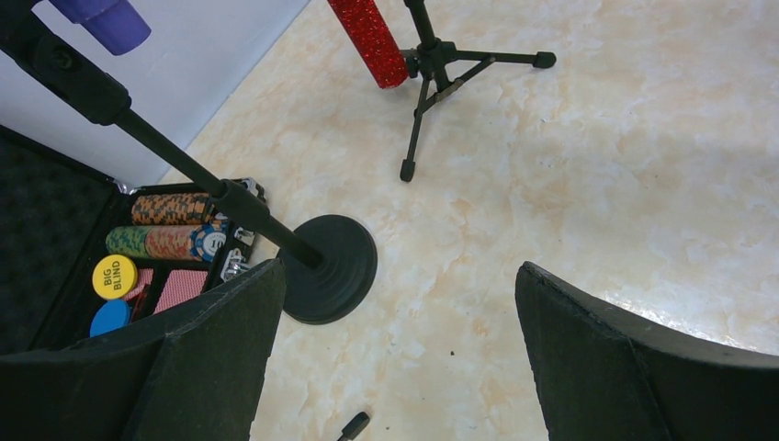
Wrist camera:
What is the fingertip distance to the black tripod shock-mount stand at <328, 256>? 23.4 centimeters
